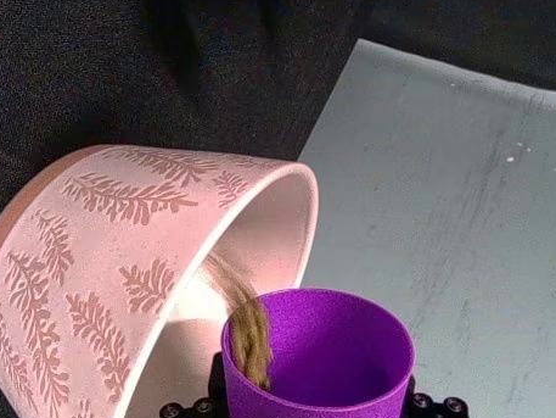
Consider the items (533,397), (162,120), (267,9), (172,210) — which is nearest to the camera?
(172,210)

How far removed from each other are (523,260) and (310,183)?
21.58 inches

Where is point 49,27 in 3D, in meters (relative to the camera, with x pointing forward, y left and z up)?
(0.143, 0.070, 0.055)

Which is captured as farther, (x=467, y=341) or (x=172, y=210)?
(x=467, y=341)

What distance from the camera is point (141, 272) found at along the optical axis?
11.8 centimetres

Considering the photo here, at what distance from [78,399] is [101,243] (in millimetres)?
39

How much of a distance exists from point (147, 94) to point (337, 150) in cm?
55.2

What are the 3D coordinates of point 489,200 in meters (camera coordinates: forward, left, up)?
(0.661, -0.292, 0.012)

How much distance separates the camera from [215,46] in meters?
0.229

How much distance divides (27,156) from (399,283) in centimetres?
56.7

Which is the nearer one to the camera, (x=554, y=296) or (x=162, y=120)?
(x=162, y=120)

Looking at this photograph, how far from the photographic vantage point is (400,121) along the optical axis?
72.1 centimetres

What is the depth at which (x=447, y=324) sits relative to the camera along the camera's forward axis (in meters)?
0.624

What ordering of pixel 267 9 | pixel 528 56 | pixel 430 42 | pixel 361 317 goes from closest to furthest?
1. pixel 361 317
2. pixel 267 9
3. pixel 528 56
4. pixel 430 42

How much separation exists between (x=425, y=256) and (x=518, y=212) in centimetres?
14.0

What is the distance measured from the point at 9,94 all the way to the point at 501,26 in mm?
662

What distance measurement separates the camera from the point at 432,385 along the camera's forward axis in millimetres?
607

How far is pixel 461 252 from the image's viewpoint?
0.647 meters

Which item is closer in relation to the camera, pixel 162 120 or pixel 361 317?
pixel 361 317

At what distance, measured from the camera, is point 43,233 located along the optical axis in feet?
0.457

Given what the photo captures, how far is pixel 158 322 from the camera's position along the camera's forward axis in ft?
0.364

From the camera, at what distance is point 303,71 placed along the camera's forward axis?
340 millimetres

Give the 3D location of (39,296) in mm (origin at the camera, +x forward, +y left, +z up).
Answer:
(130, 65, -24)
